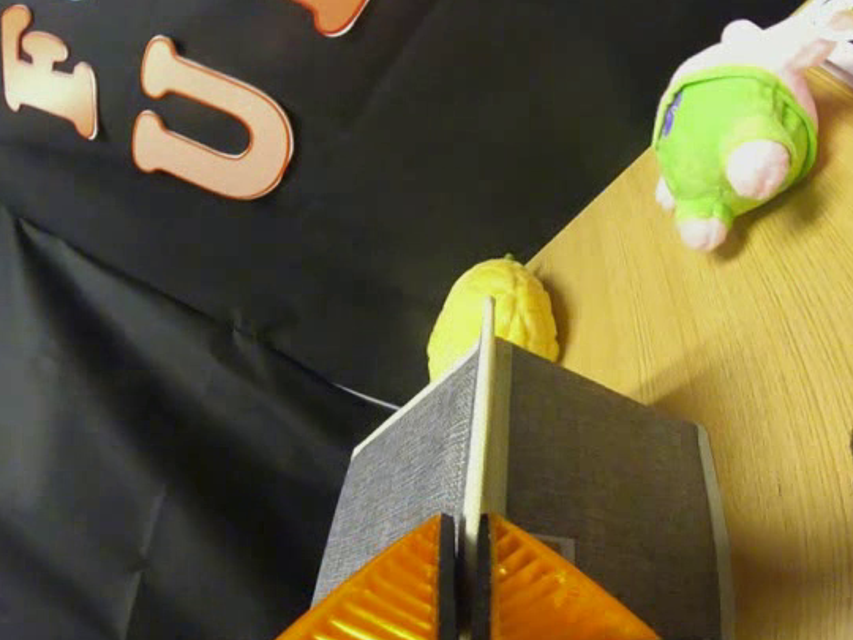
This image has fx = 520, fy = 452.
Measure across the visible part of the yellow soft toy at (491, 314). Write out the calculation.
Actual size ≈ 12.6 cm
Edge pixels: (435, 324), (551, 304)
Size in the image = √((551 - 435)² + (324 - 304)²) = 118 px
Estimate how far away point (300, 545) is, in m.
0.886
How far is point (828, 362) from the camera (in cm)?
24.2
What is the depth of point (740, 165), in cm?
26.1
